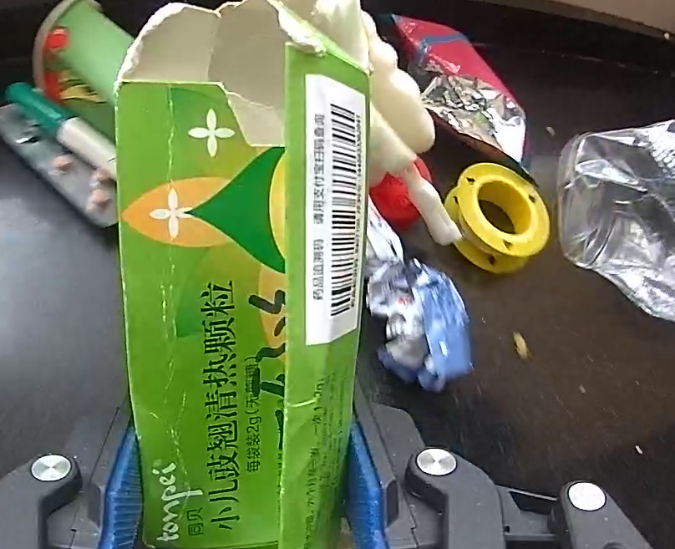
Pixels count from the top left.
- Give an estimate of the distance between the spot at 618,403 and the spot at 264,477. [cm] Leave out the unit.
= 23
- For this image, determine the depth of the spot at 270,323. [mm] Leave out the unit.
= 91
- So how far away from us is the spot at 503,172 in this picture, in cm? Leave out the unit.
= 27
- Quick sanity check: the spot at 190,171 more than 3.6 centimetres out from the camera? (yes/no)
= Yes.
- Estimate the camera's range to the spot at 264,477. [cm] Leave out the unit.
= 9
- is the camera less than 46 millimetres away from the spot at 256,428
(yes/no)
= No.
